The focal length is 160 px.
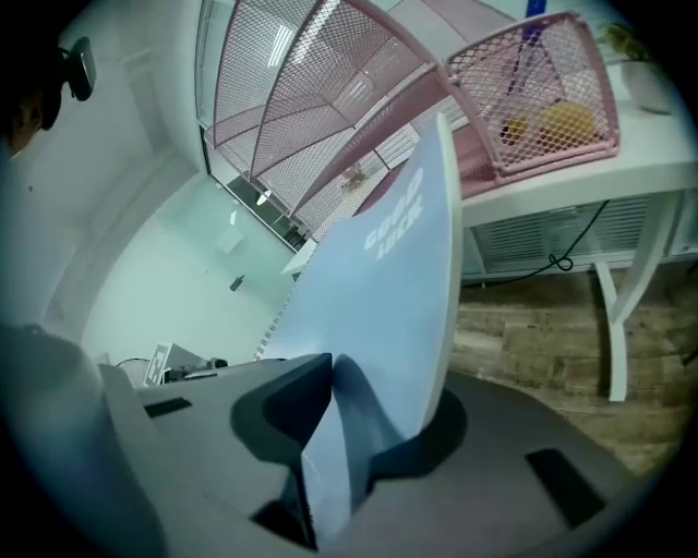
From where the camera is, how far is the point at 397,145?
1.814 feet

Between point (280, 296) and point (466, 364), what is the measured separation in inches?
79.44

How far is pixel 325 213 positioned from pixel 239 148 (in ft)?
3.033

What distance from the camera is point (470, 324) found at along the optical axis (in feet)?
2.336

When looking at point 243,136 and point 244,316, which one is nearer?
point 243,136

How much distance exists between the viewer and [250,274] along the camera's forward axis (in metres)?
1.853

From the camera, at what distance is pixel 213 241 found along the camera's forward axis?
1.632 meters

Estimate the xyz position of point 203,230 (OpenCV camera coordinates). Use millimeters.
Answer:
(-1766, -550, 1570)

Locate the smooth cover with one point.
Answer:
(382, 284)

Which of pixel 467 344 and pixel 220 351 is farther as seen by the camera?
pixel 220 351

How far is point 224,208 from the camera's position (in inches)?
67.63

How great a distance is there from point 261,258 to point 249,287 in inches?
15.27

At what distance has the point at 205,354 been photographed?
1.456m

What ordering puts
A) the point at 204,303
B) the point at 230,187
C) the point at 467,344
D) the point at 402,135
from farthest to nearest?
the point at 230,187, the point at 204,303, the point at 467,344, the point at 402,135

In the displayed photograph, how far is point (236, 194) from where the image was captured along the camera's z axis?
1.846 meters

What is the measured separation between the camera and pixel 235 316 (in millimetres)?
1702

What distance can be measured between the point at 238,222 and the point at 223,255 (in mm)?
461

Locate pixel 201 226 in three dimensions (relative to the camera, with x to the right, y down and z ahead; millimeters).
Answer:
(-1800, -605, 1557)
